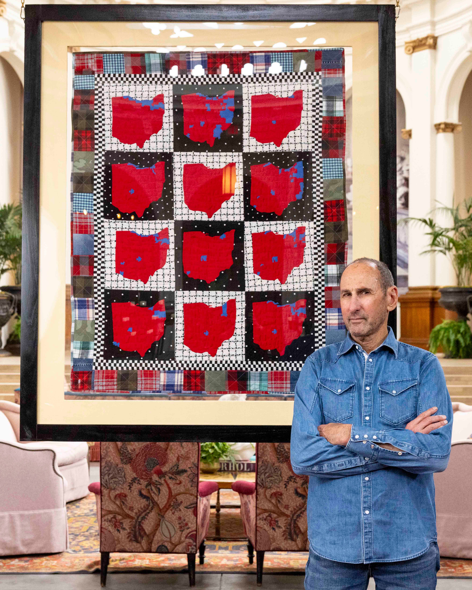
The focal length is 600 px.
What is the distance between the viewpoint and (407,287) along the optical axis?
35.3 feet

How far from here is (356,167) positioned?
2275mm

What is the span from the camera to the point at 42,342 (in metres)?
2.26

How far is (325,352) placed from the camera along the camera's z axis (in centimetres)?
180

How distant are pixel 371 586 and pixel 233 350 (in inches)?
75.8

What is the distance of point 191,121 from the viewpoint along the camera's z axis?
2312 mm

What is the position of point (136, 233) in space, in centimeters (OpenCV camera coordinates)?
(-38, -24, 231)

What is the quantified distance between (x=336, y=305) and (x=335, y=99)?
0.79 meters

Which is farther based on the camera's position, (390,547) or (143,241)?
(143,241)

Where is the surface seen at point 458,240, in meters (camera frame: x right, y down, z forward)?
(3.43, -0.85, 9.22)

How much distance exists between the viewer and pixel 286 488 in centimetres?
332

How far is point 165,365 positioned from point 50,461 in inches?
81.3

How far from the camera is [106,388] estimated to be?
226cm

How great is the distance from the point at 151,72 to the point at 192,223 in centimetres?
60

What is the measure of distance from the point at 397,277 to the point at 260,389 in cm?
953

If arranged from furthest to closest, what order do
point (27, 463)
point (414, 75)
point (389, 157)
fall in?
1. point (414, 75)
2. point (27, 463)
3. point (389, 157)

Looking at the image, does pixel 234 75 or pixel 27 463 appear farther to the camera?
pixel 27 463

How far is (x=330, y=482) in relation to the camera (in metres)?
1.66

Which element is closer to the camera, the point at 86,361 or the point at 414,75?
the point at 86,361

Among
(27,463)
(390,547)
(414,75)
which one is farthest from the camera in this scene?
(414,75)

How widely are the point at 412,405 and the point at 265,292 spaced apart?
2.61 feet

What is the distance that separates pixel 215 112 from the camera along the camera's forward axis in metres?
2.31

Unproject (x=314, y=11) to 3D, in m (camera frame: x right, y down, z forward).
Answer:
(0.30, -1.07, 2.25)
